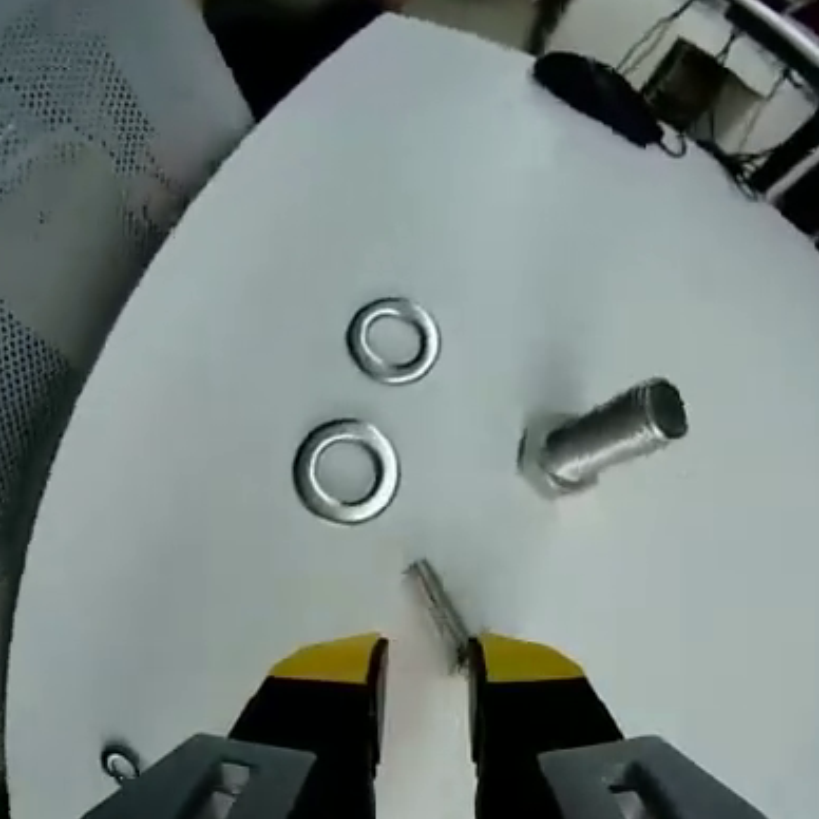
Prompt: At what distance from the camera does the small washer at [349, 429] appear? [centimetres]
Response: roughly 15.7 centimetres

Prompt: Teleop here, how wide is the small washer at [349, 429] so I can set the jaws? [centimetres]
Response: roughly 3.6 centimetres

